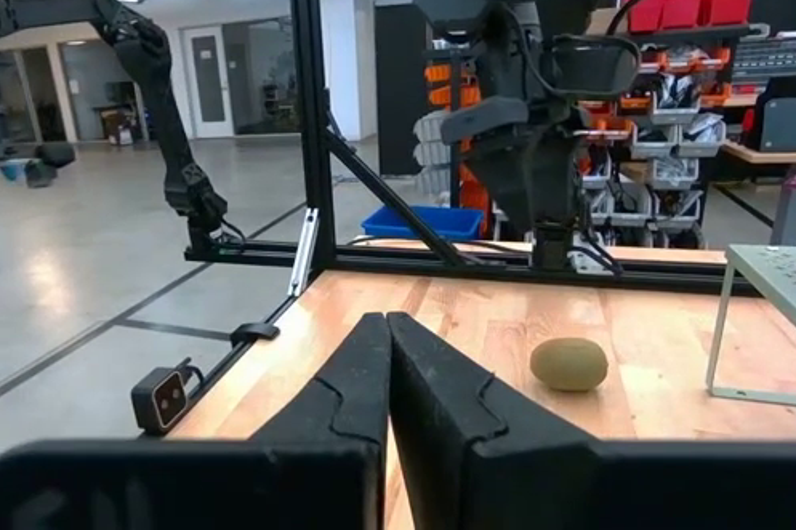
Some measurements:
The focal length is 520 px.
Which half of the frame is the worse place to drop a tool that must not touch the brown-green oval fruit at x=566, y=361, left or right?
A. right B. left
A
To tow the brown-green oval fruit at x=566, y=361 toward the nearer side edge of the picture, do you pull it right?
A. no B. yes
B
